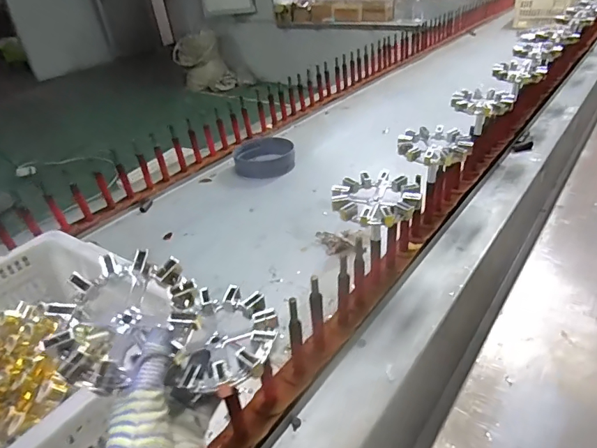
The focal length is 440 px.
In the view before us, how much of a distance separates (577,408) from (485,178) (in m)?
0.499

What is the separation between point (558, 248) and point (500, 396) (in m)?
0.469

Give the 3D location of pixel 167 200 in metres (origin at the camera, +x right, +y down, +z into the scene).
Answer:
(-0.316, -0.057, 1.086)

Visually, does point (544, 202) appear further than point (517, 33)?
No

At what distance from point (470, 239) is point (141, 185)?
0.779m

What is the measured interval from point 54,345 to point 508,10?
8.409 feet

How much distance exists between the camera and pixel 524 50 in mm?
1148

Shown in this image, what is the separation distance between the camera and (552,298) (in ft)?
2.962

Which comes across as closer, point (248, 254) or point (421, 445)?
point (421, 445)

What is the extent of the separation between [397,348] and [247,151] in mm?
759

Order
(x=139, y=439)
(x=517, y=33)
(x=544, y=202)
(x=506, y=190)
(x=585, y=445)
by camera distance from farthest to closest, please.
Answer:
(x=517, y=33)
(x=544, y=202)
(x=506, y=190)
(x=585, y=445)
(x=139, y=439)

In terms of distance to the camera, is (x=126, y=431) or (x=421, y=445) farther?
(x=421, y=445)

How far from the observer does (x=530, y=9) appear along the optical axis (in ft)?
6.782

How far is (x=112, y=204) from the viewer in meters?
1.049

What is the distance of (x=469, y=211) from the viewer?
884mm

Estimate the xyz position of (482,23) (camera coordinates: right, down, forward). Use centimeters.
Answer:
(94.9, -103.1, 221.1)

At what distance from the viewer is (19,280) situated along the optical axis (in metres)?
0.726

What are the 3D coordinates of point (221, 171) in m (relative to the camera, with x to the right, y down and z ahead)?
(-0.201, -0.138, 1.173)

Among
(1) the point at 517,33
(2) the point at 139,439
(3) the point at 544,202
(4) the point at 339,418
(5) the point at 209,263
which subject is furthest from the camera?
(1) the point at 517,33

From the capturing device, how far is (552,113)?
1.231m

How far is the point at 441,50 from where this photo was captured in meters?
1.981

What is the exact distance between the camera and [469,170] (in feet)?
3.149

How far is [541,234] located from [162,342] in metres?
1.020
